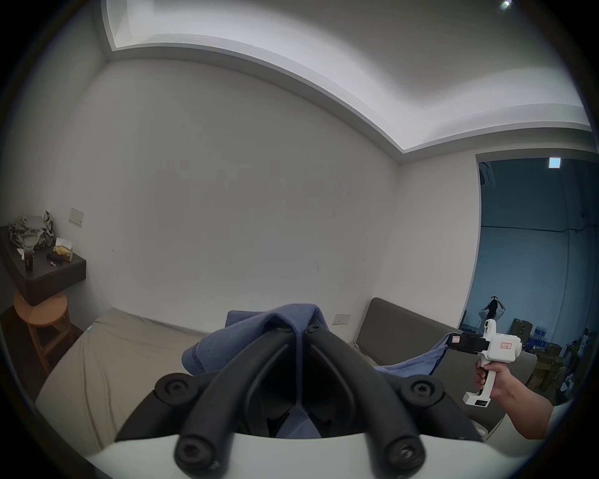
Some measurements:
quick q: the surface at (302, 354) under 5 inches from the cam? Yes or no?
yes
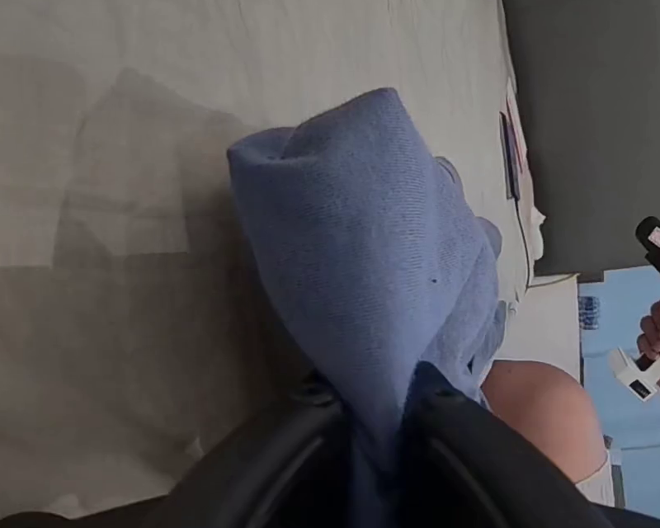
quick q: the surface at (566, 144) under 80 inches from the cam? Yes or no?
yes
